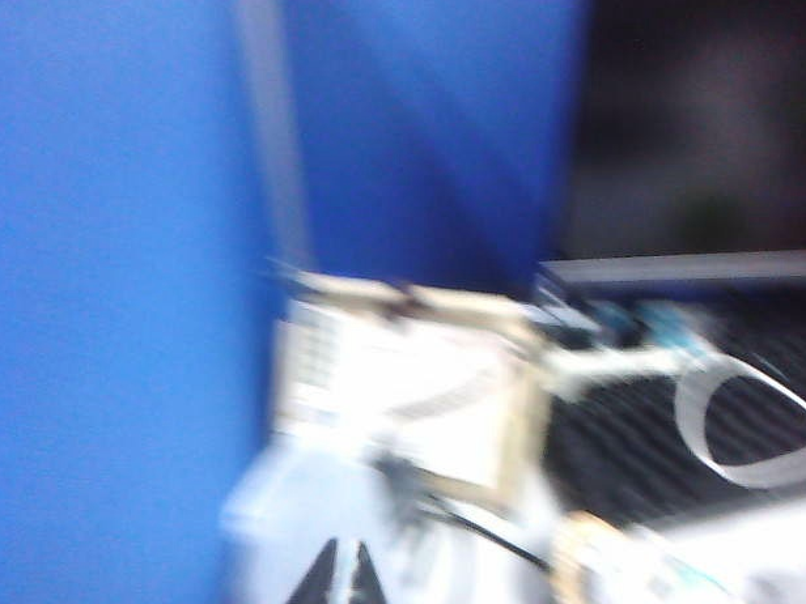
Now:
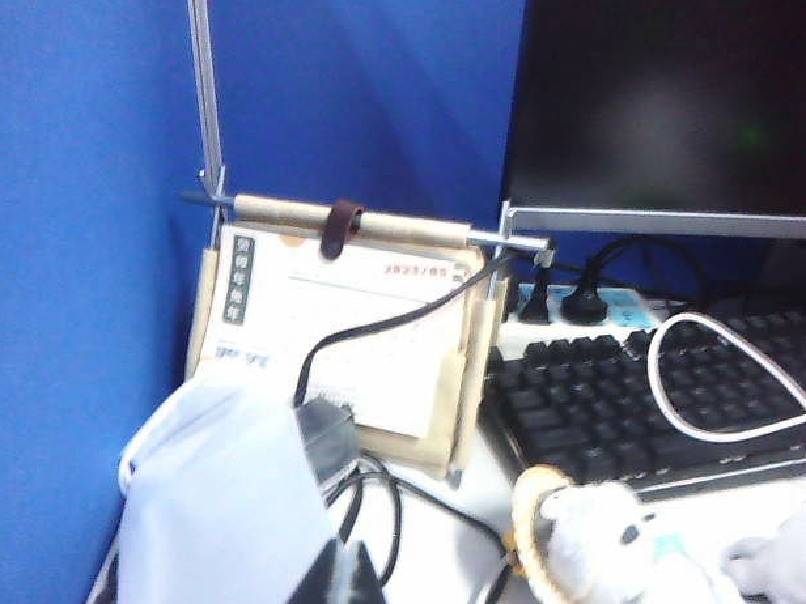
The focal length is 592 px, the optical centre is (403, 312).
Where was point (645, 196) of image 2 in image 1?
[683, 255]
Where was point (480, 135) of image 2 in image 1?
[527, 176]
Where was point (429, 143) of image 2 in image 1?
[479, 186]
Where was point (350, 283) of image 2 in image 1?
[415, 354]
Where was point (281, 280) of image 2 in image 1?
[356, 351]
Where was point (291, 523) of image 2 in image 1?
hidden
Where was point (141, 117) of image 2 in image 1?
[232, 230]
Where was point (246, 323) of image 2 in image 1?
[329, 387]
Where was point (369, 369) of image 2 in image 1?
[435, 427]
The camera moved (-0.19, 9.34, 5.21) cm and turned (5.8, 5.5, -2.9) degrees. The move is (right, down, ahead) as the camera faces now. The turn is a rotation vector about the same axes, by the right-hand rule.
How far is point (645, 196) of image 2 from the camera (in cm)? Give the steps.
Match in image 1: (683, 255)
Lens distortion: small
Without the rotation = (683, 255) rotated by (-5.8, -5.5, 2.9) degrees = (616, 328)
Shift in y = 328 - 196 = 132 px
Pixels from centre = 328 - 312 = 16 px
Depth = (focal length * move down - pixels from centre * move ahead) / shift = (592 * 9.34 - 16 * 5.21) / 132 = (5529.28 - 83.36) / 132 = 5445.92 / 132 = 41.3 cm
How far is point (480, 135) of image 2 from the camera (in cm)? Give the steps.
Match in image 1: (527, 176)
Lens distortion: small
Without the rotation = (527, 176) rotated by (-5.8, -5.5, 2.9) degrees = (472, 244)
Shift in y = 244 - 135 = 109 px
Pixels from centre = 244 - 312 = -68 px
Depth = (focal length * move down - pixels from centre * move ahead) / shift = (592 * 9.34 - (-68) * 5.21) / 109 = (5529.28 - (-354.28)) / 109 = 5883.56 / 109 = 54.0 cm
